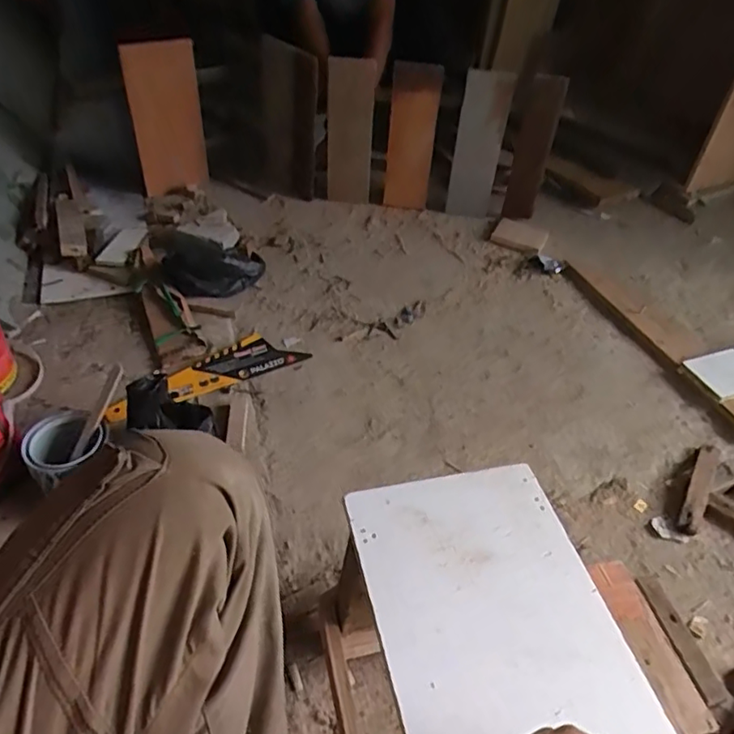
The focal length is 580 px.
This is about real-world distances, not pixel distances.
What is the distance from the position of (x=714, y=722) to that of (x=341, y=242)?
1.114 metres

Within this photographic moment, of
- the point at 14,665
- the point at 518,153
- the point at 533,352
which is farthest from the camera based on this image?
the point at 518,153

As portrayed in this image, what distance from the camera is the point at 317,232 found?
1.417m

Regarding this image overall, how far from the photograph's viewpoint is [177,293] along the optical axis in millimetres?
1157

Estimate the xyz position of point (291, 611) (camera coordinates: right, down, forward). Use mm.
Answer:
(-101, 327, 774)

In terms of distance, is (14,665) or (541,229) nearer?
(14,665)

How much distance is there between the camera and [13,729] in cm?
28.2

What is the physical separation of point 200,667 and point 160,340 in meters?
0.837

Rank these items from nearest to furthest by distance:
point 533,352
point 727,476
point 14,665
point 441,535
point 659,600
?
point 14,665, point 441,535, point 659,600, point 727,476, point 533,352

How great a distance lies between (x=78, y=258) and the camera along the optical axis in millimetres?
1204

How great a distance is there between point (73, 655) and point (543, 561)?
438mm

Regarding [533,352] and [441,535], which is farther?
[533,352]

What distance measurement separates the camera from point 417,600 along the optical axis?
540mm

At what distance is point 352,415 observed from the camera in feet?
3.287

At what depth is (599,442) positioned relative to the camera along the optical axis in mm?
997

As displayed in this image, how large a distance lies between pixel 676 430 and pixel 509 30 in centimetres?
181.0

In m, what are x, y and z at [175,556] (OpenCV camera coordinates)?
(-0.103, 0.102, 0.309)

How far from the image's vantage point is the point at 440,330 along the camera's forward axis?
1.188 meters

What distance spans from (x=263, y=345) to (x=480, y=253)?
0.622m

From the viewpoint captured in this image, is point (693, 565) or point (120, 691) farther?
point (693, 565)

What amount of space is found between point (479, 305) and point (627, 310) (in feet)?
1.065

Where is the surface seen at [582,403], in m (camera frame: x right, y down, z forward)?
(0.398, 0.068, 1.064)

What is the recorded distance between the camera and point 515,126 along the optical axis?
1415mm
